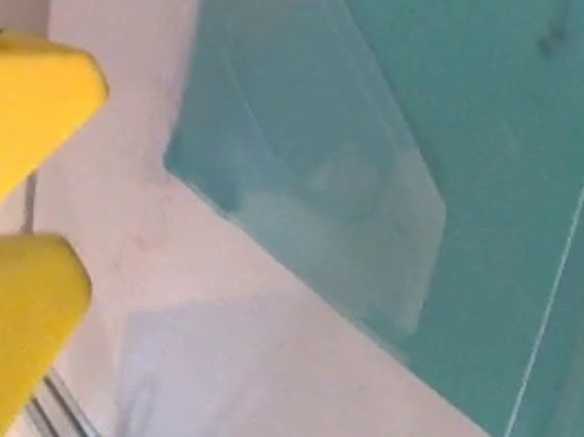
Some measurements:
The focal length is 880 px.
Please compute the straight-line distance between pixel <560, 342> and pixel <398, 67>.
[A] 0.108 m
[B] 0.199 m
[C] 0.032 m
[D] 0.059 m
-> A
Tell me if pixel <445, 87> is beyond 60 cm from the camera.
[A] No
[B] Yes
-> A
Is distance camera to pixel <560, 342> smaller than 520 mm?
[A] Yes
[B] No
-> A
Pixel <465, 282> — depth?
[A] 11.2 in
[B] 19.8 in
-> A
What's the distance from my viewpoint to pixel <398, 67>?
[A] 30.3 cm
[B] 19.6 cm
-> A
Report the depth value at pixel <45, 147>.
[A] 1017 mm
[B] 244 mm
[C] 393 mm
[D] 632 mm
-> B
